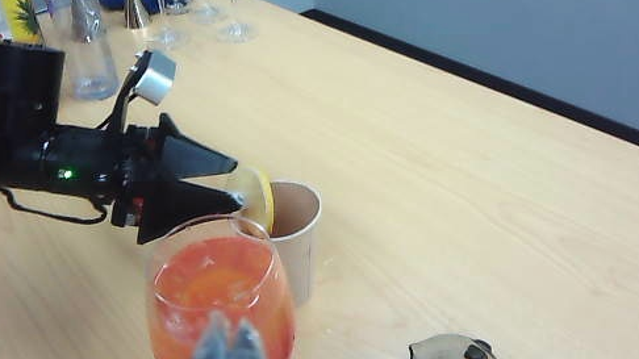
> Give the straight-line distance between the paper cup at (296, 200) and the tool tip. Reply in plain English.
The separation between the fingertips and the paper cup at (296, 200) measures 42.2 cm.
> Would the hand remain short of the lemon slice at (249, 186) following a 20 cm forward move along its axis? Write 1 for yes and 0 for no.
1
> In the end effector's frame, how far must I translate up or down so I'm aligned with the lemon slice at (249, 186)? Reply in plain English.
The TCP, moving up or down in the gripper frame to center on the lemon slice at (249, 186), needs to go 24.0 cm down.
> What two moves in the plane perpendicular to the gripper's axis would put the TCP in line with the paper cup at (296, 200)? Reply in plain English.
The alignment correction needed for the paper cup at (296, 200) in the gripper frame is 1.0 cm right and 25.7 cm down.
